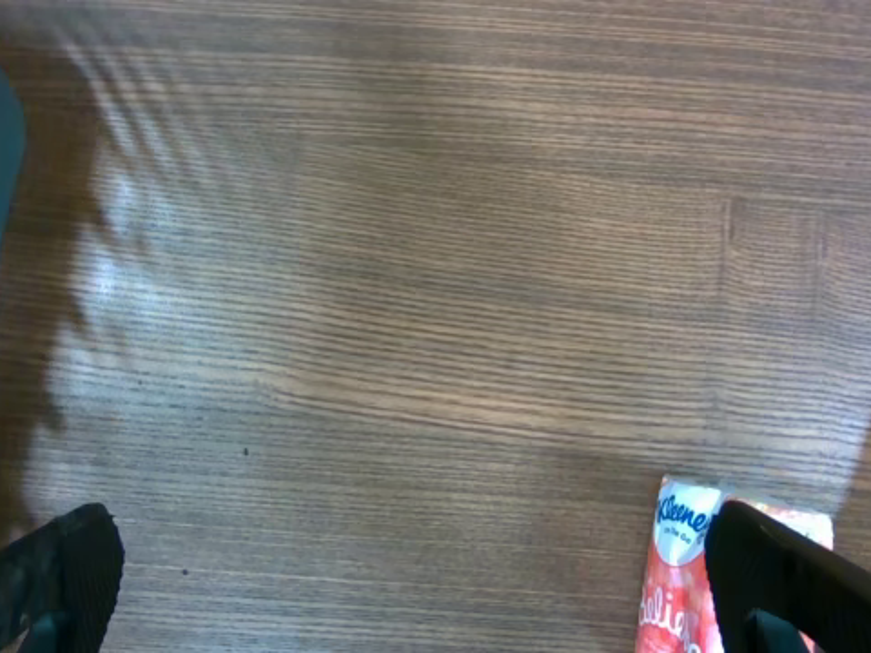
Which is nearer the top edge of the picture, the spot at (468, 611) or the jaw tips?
the jaw tips
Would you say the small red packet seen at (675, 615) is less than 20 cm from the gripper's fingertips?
yes
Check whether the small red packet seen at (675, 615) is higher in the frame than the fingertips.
no
